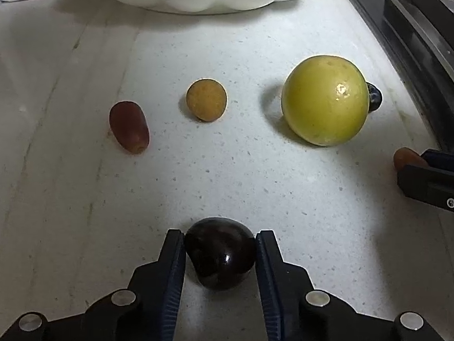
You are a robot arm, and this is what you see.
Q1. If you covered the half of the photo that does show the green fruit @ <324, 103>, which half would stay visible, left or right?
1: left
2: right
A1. 1

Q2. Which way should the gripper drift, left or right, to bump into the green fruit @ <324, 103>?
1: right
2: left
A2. 1

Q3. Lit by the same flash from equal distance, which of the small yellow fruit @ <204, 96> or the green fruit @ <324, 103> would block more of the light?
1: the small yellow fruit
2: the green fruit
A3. 2

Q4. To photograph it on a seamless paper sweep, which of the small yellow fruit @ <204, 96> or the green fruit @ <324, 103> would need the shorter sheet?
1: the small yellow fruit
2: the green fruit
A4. 1

